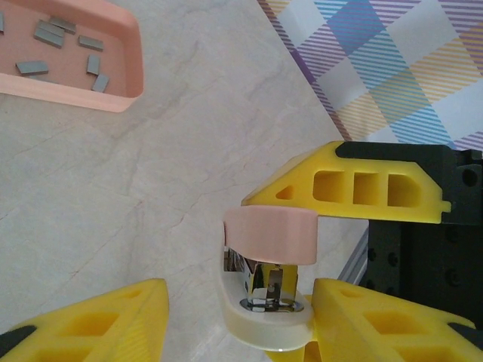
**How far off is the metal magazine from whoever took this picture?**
The distance between the lens and the metal magazine is 8.8 centimeters.

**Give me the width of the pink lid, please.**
The span of the pink lid from edge to edge is 1.6 centimeters.

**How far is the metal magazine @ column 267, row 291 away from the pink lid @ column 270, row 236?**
The direct distance between the metal magazine and the pink lid works out to 1.8 centimeters.

